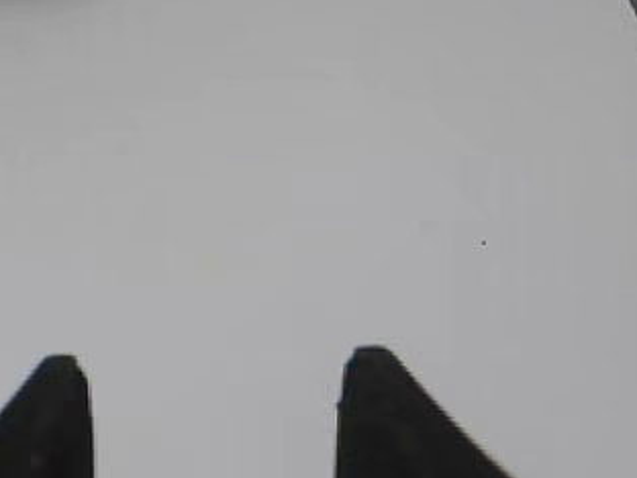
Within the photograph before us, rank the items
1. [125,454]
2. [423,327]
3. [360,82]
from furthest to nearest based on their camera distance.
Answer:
[360,82], [423,327], [125,454]

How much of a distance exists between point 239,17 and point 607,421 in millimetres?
260

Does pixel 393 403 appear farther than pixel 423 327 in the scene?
No

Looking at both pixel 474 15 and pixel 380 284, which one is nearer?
pixel 380 284

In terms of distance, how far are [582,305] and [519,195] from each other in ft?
0.19

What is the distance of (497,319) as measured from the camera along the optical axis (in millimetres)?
406

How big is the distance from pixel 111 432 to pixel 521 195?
0.670 feet

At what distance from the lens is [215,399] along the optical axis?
37.4cm

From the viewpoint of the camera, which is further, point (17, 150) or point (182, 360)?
point (17, 150)

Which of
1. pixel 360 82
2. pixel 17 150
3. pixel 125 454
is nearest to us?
pixel 125 454

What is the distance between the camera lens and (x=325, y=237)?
423 mm

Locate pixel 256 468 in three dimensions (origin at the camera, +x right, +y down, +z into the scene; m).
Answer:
(-0.022, 0.082, 0.359)

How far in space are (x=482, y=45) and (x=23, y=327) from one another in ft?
0.86

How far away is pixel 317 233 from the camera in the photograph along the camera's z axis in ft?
1.39

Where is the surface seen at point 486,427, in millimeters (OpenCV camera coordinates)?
(61, 69, 377)

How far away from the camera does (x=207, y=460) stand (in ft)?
1.18

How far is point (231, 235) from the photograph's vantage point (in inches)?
16.54

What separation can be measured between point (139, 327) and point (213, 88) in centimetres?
13.6

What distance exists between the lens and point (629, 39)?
512 mm

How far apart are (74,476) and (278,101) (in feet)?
1.24

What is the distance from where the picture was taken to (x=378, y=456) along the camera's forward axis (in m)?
0.10

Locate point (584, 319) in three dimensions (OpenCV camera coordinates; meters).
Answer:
(0.105, 0.032, 0.410)

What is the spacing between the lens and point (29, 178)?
43.0 centimetres
